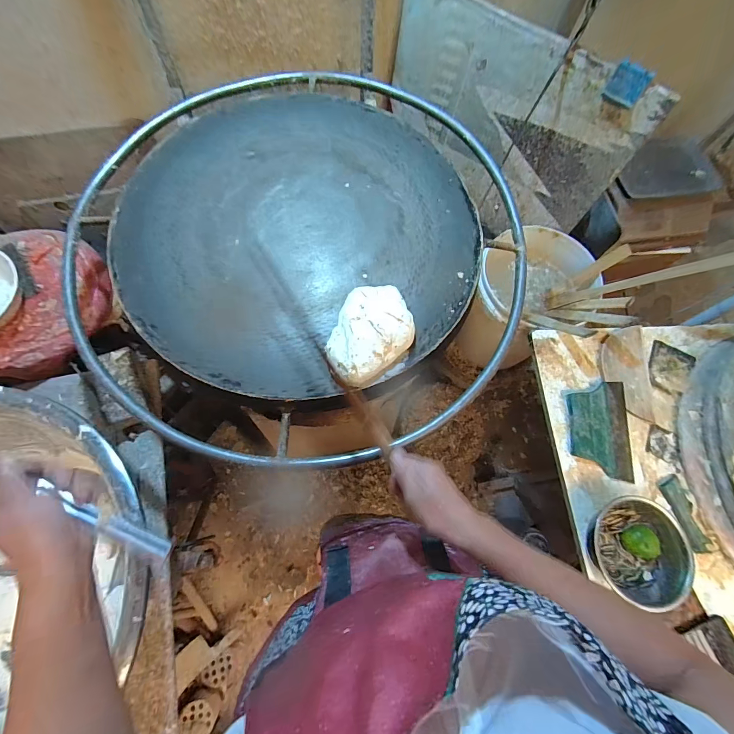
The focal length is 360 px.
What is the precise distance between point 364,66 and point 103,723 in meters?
1.153

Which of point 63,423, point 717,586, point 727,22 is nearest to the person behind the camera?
point 63,423

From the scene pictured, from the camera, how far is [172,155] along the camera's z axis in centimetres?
66.4

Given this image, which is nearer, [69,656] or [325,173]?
[69,656]

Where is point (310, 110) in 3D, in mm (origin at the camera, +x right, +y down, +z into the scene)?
(-116, -522, 725)

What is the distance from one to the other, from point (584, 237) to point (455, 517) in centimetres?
113.7

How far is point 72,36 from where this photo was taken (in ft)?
2.384

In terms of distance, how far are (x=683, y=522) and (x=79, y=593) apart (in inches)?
35.64

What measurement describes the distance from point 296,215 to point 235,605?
122.1cm

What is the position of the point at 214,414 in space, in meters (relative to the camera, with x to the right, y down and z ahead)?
(-0.567, 0.175, 1.323)

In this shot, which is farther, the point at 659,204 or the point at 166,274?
the point at 659,204

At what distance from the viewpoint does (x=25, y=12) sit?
0.680m

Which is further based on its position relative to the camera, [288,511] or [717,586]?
[288,511]

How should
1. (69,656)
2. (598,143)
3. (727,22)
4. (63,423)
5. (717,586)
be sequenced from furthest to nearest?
(727,22) > (598,143) > (717,586) > (63,423) > (69,656)

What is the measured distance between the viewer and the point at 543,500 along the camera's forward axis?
4.160 feet

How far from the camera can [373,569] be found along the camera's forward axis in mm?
407

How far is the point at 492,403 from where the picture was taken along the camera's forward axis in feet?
4.578

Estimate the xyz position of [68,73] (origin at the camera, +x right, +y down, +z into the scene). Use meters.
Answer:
(-0.643, -0.633, 0.768)

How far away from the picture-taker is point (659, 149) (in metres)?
1.107

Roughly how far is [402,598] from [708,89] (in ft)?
6.067

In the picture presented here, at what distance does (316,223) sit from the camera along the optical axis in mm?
631

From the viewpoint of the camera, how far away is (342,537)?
0.613m

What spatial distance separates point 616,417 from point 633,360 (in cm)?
14.0
